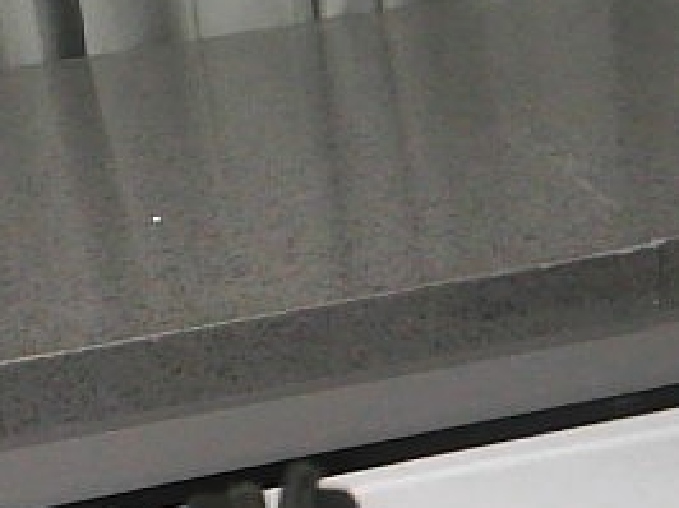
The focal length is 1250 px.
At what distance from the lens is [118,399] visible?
1.892 ft

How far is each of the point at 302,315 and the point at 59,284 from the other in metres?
0.138

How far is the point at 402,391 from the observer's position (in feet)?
2.015

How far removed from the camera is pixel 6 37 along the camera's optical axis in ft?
3.679

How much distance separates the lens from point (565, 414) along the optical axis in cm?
64.6

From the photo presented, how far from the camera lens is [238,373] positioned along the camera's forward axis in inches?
23.04

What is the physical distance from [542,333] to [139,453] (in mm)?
203

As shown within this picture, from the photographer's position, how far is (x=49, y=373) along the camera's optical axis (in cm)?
56.4

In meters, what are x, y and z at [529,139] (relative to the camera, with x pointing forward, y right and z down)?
(0.773, 0.115, -0.070)

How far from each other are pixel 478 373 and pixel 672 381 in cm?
10.7

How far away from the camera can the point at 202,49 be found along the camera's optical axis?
1.104 m

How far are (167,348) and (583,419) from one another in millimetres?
222

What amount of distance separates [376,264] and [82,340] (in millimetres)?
149

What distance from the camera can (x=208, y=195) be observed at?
0.740 metres

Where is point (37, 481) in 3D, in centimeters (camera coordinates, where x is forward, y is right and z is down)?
(58.8, -14.4, 10.8)

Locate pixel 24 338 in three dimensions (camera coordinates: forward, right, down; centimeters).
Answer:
(57.8, -14.8, 3.9)

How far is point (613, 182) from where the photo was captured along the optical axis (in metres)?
0.689
